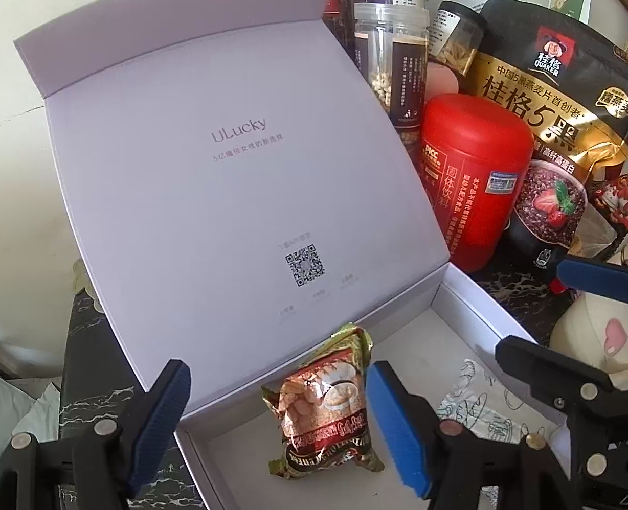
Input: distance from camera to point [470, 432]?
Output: around 69 millimeters
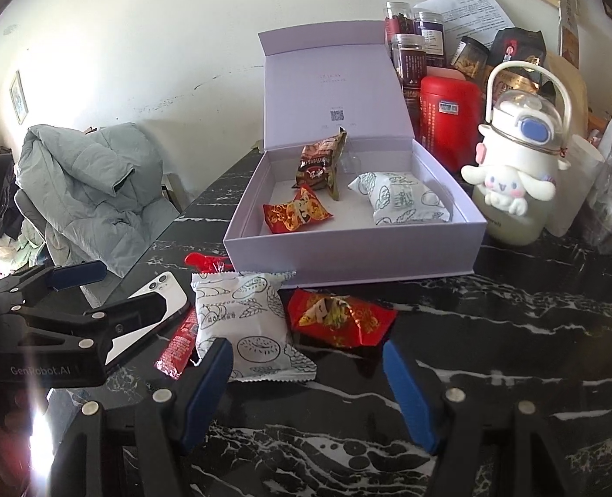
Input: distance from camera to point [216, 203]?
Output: around 398 millimeters
